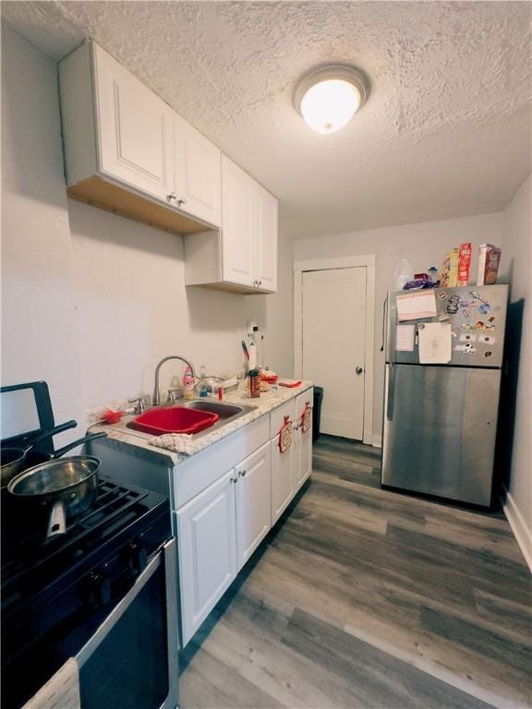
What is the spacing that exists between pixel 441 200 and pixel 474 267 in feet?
2.26

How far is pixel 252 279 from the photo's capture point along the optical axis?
2.01m

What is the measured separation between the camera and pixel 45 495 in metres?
0.67

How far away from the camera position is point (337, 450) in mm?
3049

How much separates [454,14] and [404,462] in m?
2.42

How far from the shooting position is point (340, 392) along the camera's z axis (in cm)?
329

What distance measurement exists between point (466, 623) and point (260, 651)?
0.94 m

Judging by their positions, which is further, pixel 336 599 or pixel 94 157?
pixel 336 599

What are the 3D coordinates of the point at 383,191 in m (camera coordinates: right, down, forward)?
(0.90, -1.25, 2.16)

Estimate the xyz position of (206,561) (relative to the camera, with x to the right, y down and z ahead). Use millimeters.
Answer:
(-252, 879, 1189)

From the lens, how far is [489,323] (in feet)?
6.27

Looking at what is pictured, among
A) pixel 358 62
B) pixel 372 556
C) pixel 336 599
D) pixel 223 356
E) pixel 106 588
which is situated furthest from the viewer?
pixel 223 356

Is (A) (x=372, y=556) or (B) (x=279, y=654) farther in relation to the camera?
(A) (x=372, y=556)

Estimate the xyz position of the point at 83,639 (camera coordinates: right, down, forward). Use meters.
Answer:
(-0.40, 0.62, 0.61)

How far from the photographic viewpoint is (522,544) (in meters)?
1.70

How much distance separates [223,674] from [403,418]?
1832 mm

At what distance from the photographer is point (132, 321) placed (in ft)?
5.05

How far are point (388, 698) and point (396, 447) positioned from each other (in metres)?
1.46

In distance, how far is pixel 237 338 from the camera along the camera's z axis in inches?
95.3

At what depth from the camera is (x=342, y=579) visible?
151 centimetres

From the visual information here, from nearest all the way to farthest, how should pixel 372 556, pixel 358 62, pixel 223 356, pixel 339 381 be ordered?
pixel 358 62 → pixel 372 556 → pixel 223 356 → pixel 339 381

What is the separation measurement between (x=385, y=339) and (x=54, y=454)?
2.19 meters

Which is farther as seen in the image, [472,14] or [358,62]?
[358,62]
